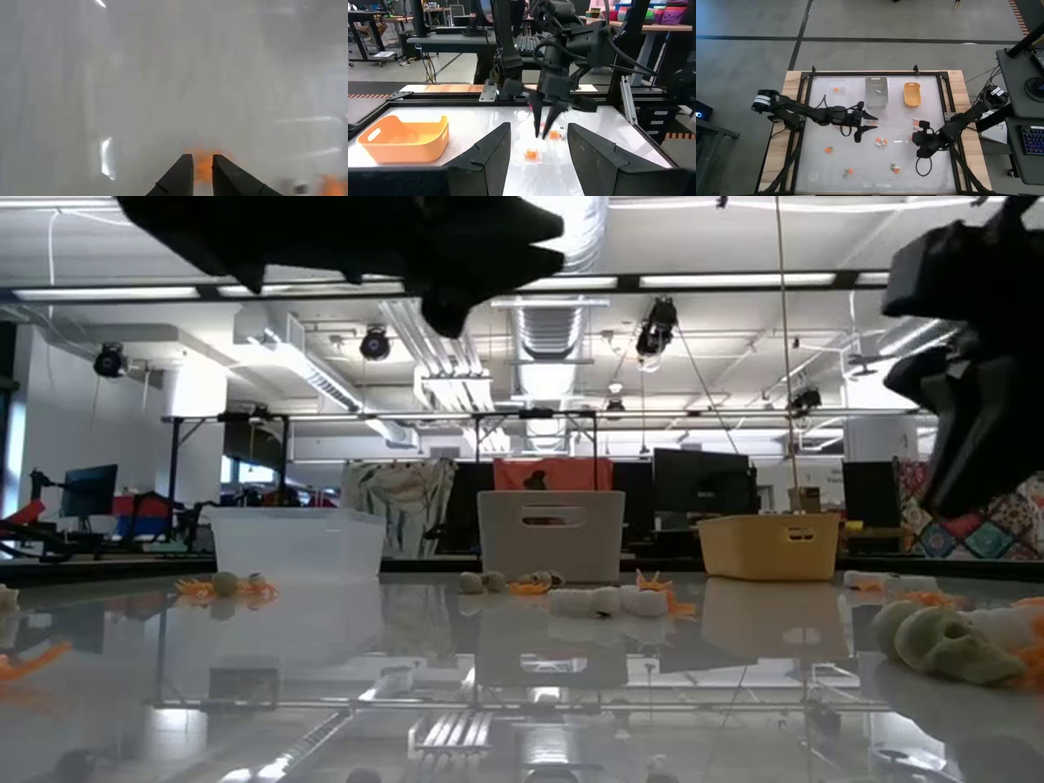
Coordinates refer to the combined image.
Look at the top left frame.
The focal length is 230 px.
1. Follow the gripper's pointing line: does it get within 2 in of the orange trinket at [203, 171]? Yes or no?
yes
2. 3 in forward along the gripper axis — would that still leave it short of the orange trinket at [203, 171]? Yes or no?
no
